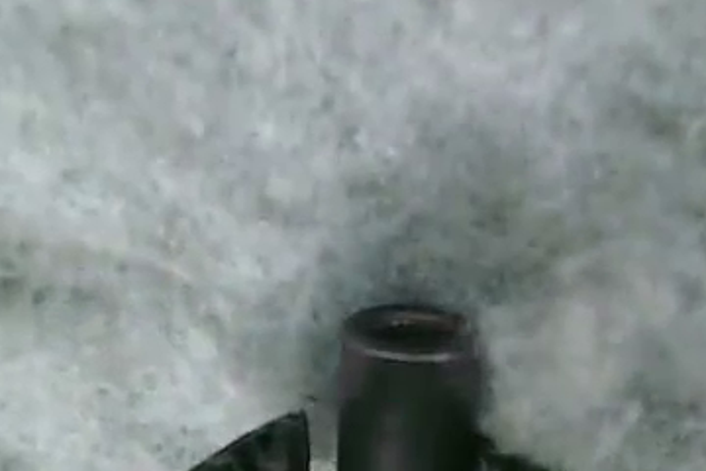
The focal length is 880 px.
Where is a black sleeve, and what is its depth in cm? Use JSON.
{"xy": [403, 446], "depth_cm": 11.2}
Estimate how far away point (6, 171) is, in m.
0.116
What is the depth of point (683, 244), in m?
0.118
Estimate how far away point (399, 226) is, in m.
0.118
